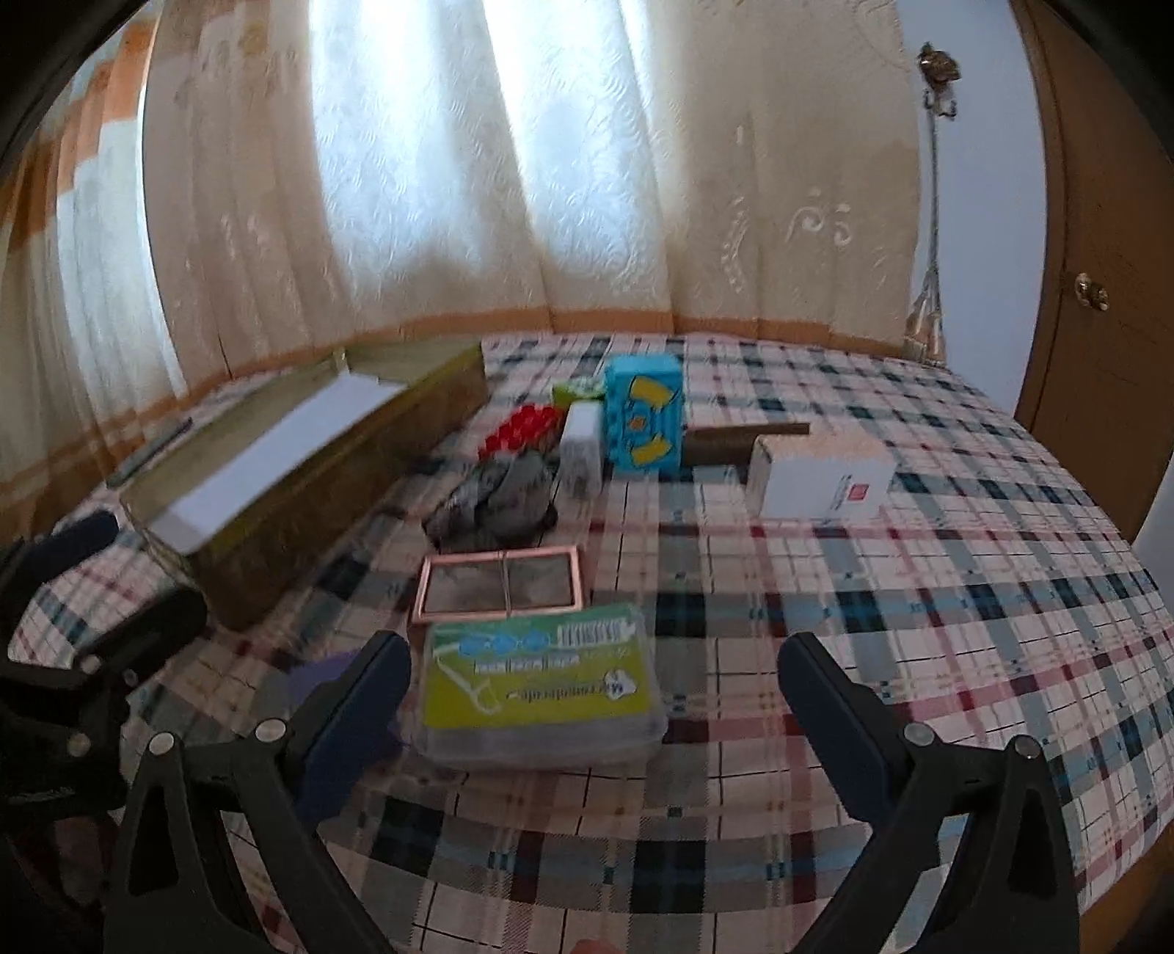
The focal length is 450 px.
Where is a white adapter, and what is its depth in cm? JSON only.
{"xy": [582, 448], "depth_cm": 23.6}
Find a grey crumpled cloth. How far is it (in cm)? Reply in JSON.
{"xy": [500, 500], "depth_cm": 20.2}
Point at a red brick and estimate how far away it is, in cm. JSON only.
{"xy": [518, 430], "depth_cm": 28.3}
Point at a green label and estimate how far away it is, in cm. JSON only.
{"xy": [540, 687], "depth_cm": 12.9}
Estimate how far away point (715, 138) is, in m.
0.348
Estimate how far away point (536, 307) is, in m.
0.510
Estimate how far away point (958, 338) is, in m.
0.467
